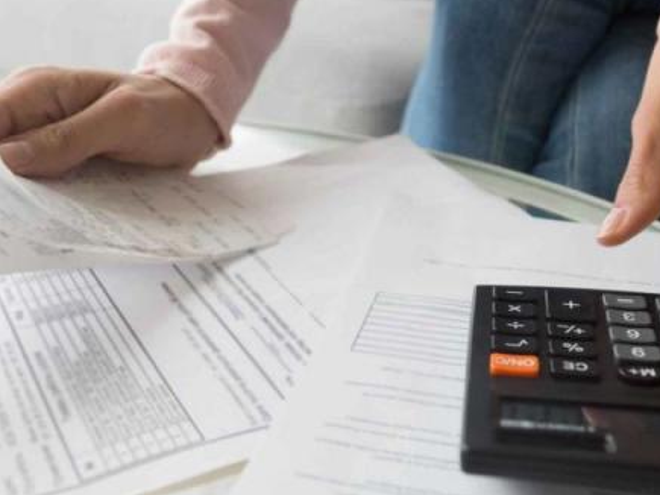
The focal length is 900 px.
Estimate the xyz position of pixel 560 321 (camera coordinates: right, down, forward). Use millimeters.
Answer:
(88, 28, 334)

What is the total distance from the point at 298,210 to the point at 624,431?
255 mm

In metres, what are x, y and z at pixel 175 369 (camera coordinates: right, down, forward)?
(-0.06, 0.05, 0.35)

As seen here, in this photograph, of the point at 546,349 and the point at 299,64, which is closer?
the point at 546,349

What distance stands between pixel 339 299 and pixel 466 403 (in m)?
0.12

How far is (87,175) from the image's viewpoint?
0.50m

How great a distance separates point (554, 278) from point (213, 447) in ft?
0.57

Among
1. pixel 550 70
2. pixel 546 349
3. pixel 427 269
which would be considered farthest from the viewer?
pixel 550 70

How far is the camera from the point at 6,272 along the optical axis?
0.35 meters

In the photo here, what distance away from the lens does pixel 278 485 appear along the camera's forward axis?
0.92ft

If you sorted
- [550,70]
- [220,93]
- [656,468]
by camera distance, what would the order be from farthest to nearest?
[550,70], [220,93], [656,468]

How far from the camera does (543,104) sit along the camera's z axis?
673 mm

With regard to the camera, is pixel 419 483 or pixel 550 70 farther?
pixel 550 70

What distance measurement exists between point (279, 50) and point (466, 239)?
0.54m

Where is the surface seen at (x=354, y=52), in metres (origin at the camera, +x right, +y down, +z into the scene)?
(0.02, -0.19, 0.88)

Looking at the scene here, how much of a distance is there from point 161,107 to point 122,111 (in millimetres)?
30

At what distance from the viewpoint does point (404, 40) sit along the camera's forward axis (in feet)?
2.90

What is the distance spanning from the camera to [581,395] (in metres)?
0.29

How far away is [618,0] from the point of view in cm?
67

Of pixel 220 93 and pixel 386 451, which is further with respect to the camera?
pixel 220 93

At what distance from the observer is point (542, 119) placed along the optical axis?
68cm

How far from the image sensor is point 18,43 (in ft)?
4.01

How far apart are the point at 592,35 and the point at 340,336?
0.41 meters
